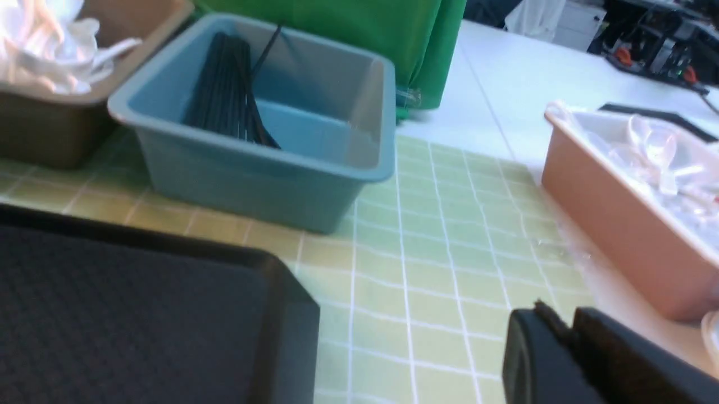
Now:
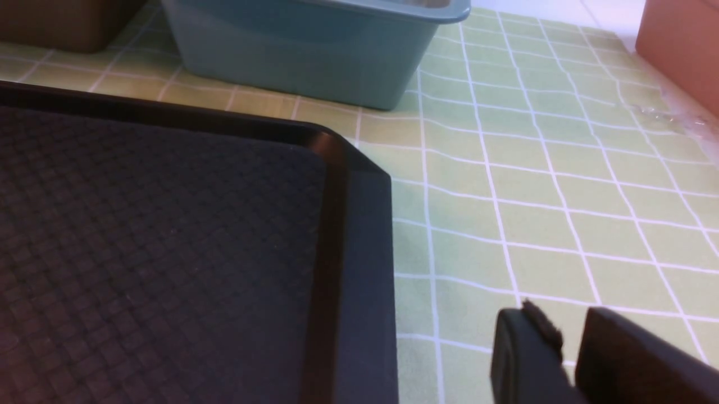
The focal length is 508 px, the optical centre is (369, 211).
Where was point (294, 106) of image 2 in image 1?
[246, 229]
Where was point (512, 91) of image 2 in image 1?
[433, 219]
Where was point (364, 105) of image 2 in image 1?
[307, 228]
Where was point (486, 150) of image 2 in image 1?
[406, 274]
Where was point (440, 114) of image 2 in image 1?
[371, 239]
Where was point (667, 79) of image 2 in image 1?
[563, 215]
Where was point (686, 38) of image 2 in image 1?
[576, 184]
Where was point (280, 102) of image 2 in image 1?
[234, 224]
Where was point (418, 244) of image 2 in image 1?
[340, 362]
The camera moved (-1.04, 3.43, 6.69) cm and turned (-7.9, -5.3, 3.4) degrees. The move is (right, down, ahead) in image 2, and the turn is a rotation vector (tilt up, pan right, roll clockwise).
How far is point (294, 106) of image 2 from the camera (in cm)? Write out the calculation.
Match in image 1: (246, 229)
Lens distortion: small
Corrected for the turn = (246, 229) rotated by (7.9, 5.3, -3.4) degrees = (294, 165)
Shift in y = 165 - 106 = 59 px
Pixels from centre = 165 - 211 = -46 px
Depth = (focal length * move down - pixels from centre * move ahead) / shift = (508 * 3.43 - (-46) * 6.69) / 59 = (1742.44 - (-307.74)) / 59 = 2050.18 / 59 = 34.7 cm
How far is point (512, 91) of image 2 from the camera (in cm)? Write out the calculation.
Match in image 1: (433, 219)
Lens distortion: small
Corrected for the turn = (433, 219) rotated by (7.9, 5.3, -3.4) degrees = (480, 143)
Shift in y = 143 - 91 = 52 px
Pixels from centre = 143 - 211 = -68 px
Depth = (focal length * move down - pixels from centre * move ahead) / shift = (508 * 3.43 - (-68) * 6.69) / 52 = (1742.44 - (-454.92)) / 52 = 2197.36 / 52 = 42.3 cm
